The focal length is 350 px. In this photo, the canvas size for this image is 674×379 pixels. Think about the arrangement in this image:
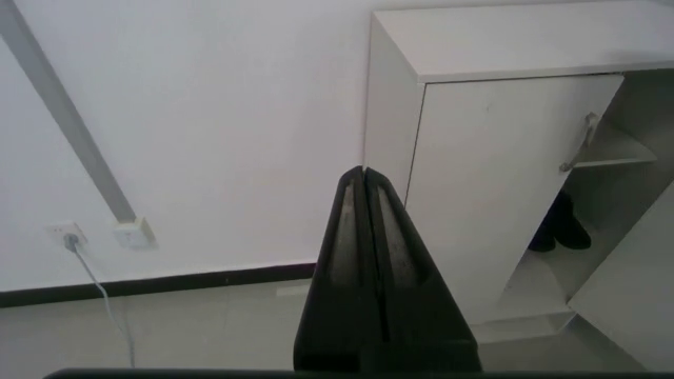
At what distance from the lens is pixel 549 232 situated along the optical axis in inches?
24.16

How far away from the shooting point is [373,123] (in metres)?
0.519

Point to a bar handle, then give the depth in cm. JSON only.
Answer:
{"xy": [587, 137], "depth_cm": 36.7}

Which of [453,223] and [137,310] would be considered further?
[137,310]

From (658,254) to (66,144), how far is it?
3.098 ft

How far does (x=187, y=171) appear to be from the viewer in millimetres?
614

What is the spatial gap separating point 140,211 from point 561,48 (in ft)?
2.302

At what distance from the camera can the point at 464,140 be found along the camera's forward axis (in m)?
0.352

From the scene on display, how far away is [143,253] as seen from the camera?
0.735 m

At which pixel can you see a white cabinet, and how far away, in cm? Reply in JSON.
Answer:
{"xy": [395, 116], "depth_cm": 39.1}

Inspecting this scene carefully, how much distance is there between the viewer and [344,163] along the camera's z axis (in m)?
0.647

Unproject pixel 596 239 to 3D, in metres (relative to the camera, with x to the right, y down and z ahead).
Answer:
(0.481, 0.087, 0.626)

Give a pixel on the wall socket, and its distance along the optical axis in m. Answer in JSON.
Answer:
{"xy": [64, 234], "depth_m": 0.672}

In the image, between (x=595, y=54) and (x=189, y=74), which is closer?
(x=595, y=54)

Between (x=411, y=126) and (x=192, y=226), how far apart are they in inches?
21.11

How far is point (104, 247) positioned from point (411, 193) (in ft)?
2.166

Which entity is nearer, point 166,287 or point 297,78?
point 297,78

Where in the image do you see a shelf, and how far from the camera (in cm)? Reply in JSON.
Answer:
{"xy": [621, 159], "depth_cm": 50.6}

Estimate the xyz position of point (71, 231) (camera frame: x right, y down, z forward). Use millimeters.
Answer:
(-518, 76, 671)

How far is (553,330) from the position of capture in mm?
795

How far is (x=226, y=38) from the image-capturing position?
48.3 centimetres
